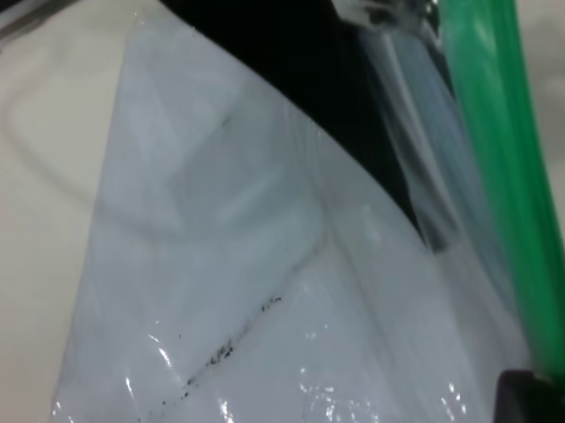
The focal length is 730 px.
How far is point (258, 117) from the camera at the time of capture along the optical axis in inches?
11.63

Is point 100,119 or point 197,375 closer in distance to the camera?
point 197,375

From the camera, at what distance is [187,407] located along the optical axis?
0.270 meters

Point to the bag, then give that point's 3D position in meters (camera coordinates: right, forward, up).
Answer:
(258,352), at (-0.009, 0.269, -0.052)

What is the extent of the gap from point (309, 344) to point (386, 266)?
4.0 centimetres

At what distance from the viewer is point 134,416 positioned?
10.77 inches

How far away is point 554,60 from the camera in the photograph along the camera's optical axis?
10.79 inches

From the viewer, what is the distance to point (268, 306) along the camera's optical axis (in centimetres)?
27.3

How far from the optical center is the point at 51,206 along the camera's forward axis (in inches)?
12.07

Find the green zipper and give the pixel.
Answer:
[499, 111]

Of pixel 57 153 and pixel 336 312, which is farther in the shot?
pixel 57 153

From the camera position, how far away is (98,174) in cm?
30.5

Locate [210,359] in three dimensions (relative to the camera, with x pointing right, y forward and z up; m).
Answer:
(-0.027, 0.273, -0.056)

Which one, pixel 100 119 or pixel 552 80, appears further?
pixel 100 119

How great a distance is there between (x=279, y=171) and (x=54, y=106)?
0.108 meters

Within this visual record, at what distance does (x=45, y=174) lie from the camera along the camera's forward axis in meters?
0.312

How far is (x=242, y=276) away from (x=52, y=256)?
82mm

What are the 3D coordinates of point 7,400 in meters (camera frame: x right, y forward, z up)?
(-0.107, 0.287, -0.074)

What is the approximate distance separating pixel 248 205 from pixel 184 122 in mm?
48
